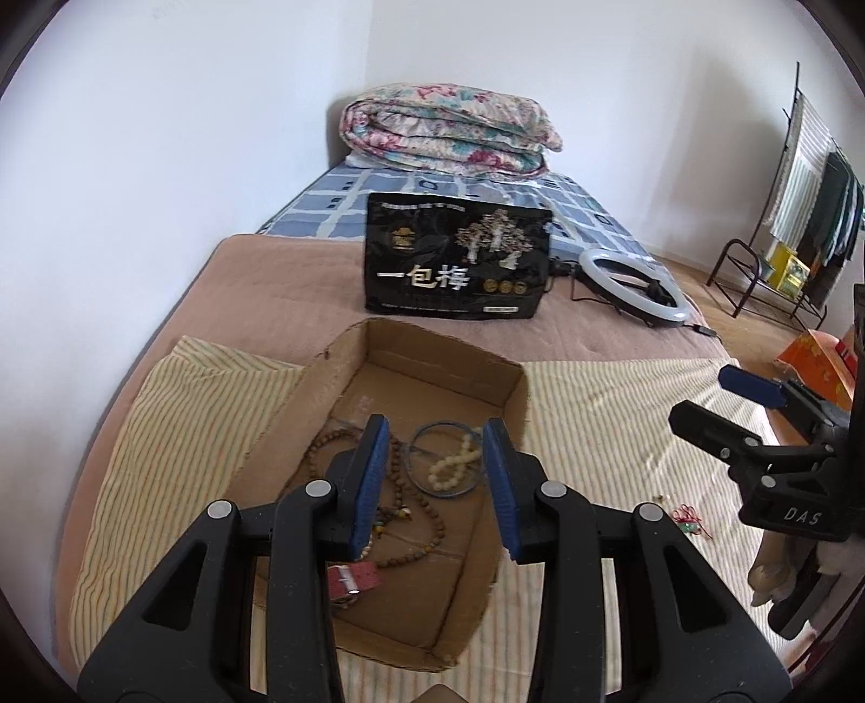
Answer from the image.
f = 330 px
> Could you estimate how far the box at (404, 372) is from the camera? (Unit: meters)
0.339 m
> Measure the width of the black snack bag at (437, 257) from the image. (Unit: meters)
0.151 m
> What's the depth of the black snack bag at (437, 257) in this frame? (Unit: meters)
0.395 m
